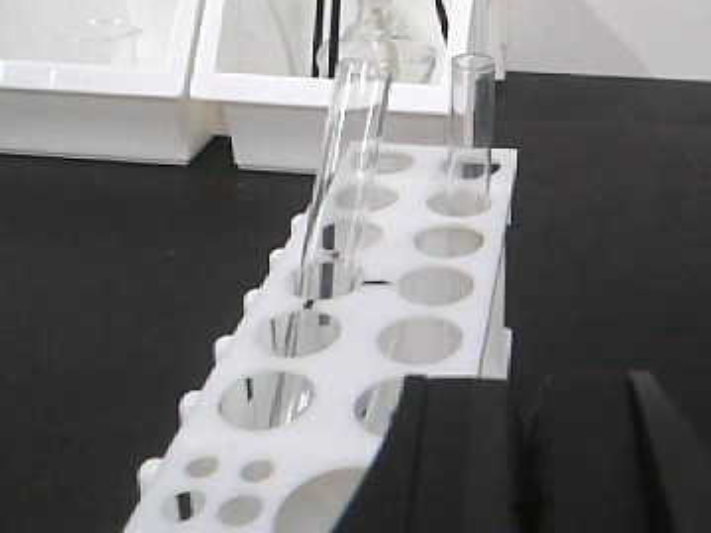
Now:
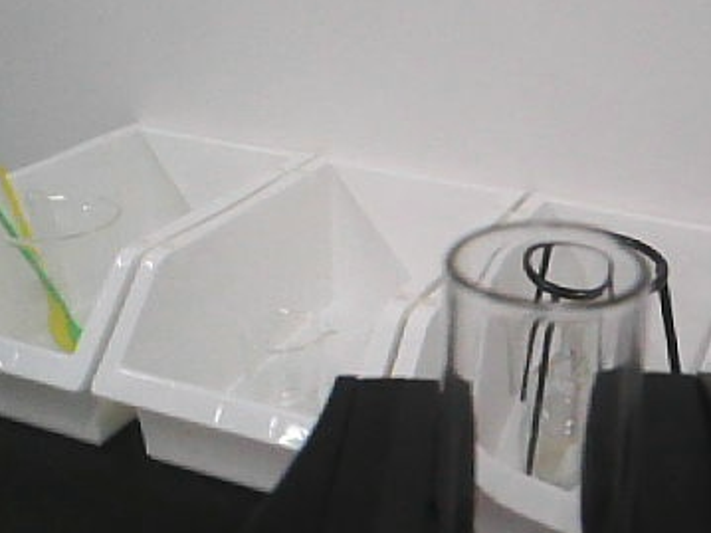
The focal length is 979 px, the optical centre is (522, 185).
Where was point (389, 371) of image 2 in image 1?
[199, 22]
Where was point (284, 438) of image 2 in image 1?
[118, 90]
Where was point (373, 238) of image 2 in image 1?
out of view
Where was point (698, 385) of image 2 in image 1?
on the gripper
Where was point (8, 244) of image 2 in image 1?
out of view
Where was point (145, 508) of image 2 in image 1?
out of view
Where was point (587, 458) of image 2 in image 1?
on the gripper
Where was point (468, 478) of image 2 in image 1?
on the gripper
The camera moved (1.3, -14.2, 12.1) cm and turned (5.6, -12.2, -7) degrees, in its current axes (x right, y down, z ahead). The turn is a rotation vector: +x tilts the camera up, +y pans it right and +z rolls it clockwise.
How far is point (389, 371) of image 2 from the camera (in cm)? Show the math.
Match in image 1: (199, 22)
Lens distortion: small
Without the rotation = (199, 22) rotated by (-5.6, 12.2, 7) degrees = (435, 100)
Parallax in y = 100 − 371 = -271 px
Pixels from centre = 100 − 185 = -85 px
Depth = (focal length × move down − pixels from centre × move ahead) ÷ parallax = (979 × (-14.2) − (-85) × 12.1) ÷ (-271) = (-13901.8 − (-1028.5)) ÷ (-271) = -12873.3 ÷ (-271) = 47.5 cm
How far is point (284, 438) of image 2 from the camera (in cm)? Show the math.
Match in image 1: (118, 90)
Lens distortion: small
Without the rotation = (118, 90) rotated by (-5.6, 12.2, 7) degrees = (355, 156)
Parallax in y = 156 − 438 = -282 px
Pixels from centre = 156 − 185 = -29 px
Depth = (focal length × move down − pixels from centre × move ahead) ÷ parallax = (979 × (-14.2) − (-29) × 12.1) ÷ (-282) = (-13901.8 − (-350.9)) ÷ (-282) = -13550.9 ÷ (-282) = 48.1 cm
